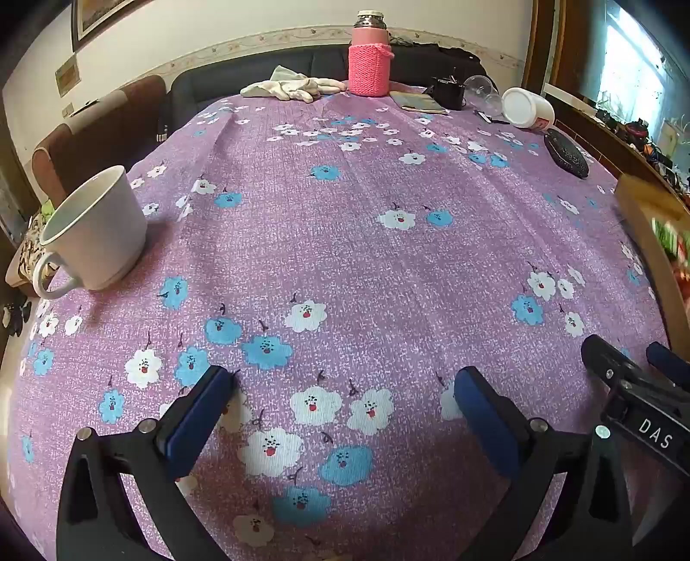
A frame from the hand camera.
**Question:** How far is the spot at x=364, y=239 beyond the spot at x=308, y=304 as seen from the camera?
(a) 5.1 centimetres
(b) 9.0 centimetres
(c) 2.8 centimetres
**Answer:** c

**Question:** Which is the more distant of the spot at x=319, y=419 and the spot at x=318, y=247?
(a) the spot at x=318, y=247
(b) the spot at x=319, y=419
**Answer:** a

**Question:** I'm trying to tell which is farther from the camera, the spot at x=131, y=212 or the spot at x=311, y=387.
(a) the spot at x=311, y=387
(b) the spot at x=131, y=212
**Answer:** b

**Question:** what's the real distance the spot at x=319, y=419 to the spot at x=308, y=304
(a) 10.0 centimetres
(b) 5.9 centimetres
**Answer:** b

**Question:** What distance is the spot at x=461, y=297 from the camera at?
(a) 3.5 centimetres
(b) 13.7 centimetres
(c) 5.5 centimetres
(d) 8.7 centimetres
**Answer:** b

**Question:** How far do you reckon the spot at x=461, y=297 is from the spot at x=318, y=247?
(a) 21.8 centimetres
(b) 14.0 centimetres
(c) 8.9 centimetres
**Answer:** c

